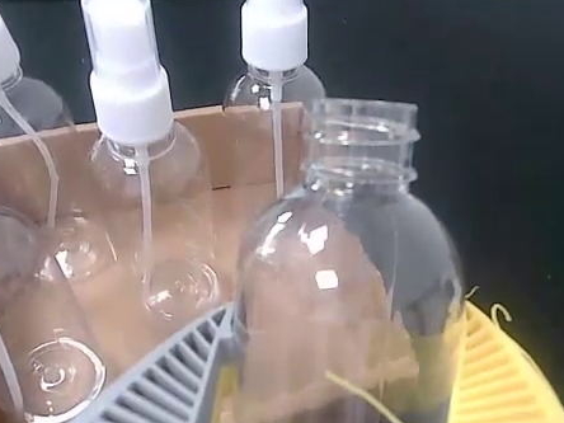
the uncapped bottle at [341, 254] z distance from camera (inches):
4
the point at [106, 3] z distance from camera (inches):
6
the point at [459, 103] z distance from camera (inches):
16
